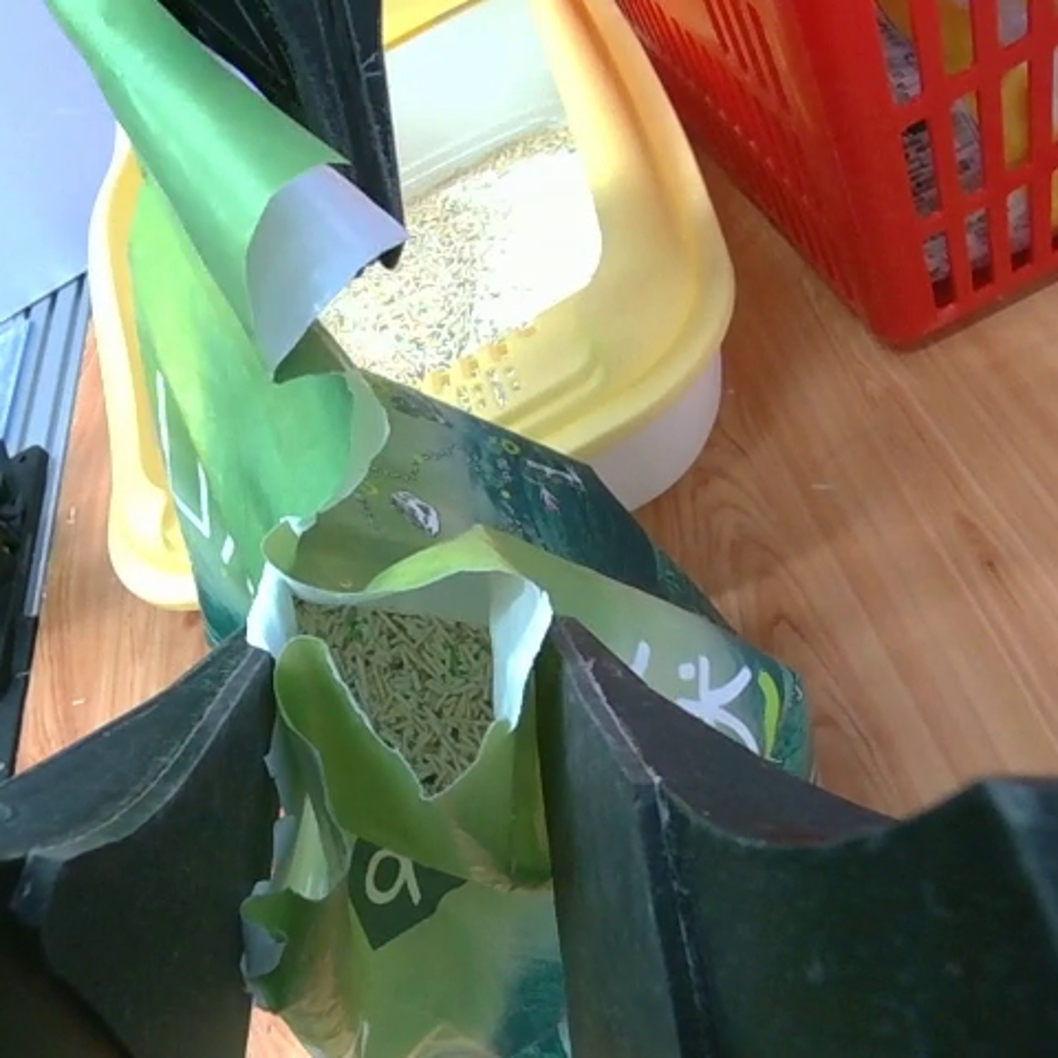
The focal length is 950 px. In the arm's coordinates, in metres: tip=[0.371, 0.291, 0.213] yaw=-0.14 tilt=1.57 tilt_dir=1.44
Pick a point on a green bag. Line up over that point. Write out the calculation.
Green bag: at (395, 530)
Spot straight below the gripper: (405, 634)
Gap right in the picture ≈ 0.001 m
Gap up in the picture ≈ 0.017 m
Picture right, in the arm's axes = (cos(yaw), sin(yaw)) = (cos(-0.14), sin(-0.14)) = (0.990, -0.140)
Picture up, in the arm's axes = (-sin(yaw), cos(yaw)) = (0.140, 0.990)
Move = gap right * picture right + gap up * picture up = 0.001 * (0.990, -0.140) + 0.017 * (0.140, 0.990) = (0.003, 0.017) m
New position = tip + move = (0.371, 0.291) + (0.003, 0.017) = (0.374, 0.308) m
Distance to move = sqrt(0.003^2 + 0.017^2) = 0.017 m
Lined up before the move (within 0.02 m)? 0.017 < 0.02, so yes
